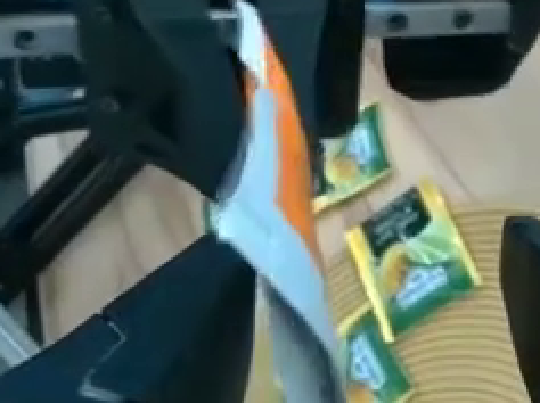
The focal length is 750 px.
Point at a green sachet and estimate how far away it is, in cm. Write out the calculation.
Position in the image: (406, 247)
Edges: (363, 283), (460, 236)
Size in pixels = √((460 − 363)² + (283 − 236)²) = 108 px
Real size ≈ 6.4 cm
Distance from the camera = focal length × real size ÷ size in pixels = 750 × 6.4 ÷ 108 = 44.4 cm
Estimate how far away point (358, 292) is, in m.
0.434
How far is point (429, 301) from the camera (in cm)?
40.0
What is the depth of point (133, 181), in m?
0.648
